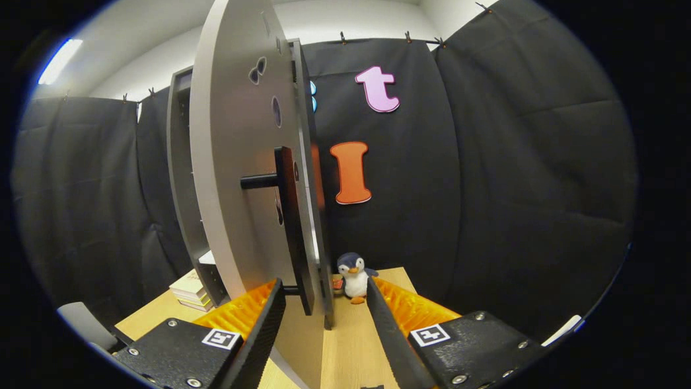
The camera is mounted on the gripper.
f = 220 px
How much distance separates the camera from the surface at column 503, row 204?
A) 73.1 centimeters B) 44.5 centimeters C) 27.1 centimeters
A) 73.1 centimeters
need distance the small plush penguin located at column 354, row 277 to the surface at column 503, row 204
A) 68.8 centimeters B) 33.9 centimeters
A) 68.8 centimeters
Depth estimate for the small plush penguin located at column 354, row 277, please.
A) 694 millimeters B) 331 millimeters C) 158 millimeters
A) 694 millimeters
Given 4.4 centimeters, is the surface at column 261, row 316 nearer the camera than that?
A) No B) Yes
A) No
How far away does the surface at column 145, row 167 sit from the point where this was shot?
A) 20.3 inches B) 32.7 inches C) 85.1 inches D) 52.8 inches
B) 32.7 inches
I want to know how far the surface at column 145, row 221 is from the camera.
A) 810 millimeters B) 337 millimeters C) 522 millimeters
A) 810 millimeters
